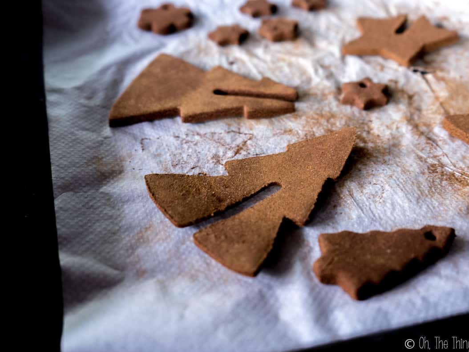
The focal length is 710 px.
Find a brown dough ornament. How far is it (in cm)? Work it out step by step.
Position in the image: (244, 182)
Edges: (178, 226), (351, 149)
Size in pixels = sqrt((351 - 178)^2 + (226 - 149)^2) = 189 px
Physical size: about 7.5 cm
Distance from the camera = focal length * physical size / size in pixels = 710 * 7.5 / 189 = 28.2 cm
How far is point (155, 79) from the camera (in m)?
0.34
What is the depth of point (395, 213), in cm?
28.1
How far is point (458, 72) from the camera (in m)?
0.35
